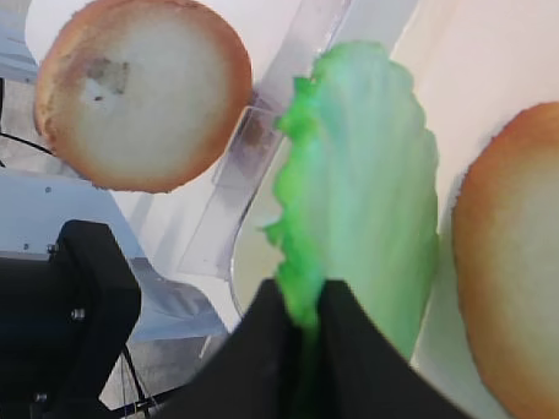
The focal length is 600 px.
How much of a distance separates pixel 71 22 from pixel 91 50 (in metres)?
0.013

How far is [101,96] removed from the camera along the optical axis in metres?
0.251

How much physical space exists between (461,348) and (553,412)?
41 mm

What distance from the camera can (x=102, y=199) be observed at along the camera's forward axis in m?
0.908

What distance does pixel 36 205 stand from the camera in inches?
34.09

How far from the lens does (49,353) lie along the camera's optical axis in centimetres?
39.3

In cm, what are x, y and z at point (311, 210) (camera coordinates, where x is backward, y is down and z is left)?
(-11.5, 0.0, -0.6)

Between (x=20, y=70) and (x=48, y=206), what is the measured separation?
1.069 ft

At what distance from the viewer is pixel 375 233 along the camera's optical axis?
0.490 ft

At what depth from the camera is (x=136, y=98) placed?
26.0 cm

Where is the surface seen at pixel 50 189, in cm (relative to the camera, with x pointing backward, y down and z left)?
(-86.5, -2.9, 32.3)

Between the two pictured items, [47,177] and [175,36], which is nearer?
[175,36]

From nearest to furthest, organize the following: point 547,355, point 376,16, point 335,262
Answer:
1. point 335,262
2. point 547,355
3. point 376,16

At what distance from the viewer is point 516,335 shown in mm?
167

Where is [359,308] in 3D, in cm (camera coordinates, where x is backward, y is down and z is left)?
(-10.4, 1.7, -1.4)

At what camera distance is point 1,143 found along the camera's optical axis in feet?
6.943

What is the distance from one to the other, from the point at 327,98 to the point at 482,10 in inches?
4.33

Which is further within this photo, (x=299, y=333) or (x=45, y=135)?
(x=45, y=135)

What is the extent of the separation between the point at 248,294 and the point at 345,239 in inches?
5.17

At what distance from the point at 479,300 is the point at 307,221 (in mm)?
89

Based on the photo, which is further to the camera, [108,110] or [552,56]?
[108,110]

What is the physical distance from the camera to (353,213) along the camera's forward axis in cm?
13.6

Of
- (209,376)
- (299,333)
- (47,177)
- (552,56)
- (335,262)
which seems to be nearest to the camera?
(209,376)
